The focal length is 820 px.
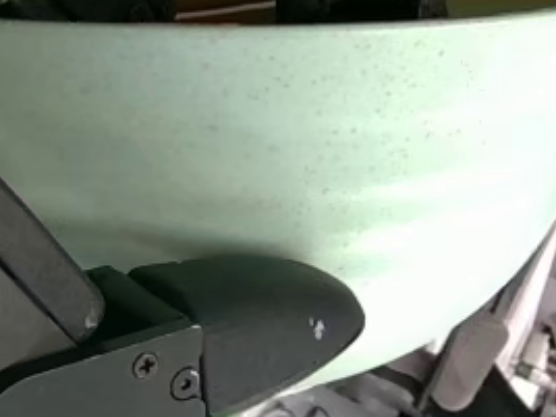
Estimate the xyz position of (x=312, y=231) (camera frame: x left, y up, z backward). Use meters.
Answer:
(-0.006, -0.003, -0.129)

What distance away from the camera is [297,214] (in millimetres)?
126

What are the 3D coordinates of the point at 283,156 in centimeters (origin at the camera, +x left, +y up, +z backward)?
(-0.1, 0.8, -11.8)

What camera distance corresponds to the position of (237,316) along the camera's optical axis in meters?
0.115

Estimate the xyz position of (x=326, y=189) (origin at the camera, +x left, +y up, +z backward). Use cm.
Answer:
(-0.7, 0.3, -12.4)

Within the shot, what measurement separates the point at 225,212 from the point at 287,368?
25 millimetres

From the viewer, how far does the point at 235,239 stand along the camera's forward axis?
0.129 m

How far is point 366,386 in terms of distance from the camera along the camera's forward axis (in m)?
2.896

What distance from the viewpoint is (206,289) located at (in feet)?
0.383

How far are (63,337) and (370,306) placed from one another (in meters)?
0.059

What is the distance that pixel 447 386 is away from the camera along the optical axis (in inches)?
73.83

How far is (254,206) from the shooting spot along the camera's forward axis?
0.409 feet

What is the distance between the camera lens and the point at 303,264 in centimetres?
13.0

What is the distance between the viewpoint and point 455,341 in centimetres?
193.7
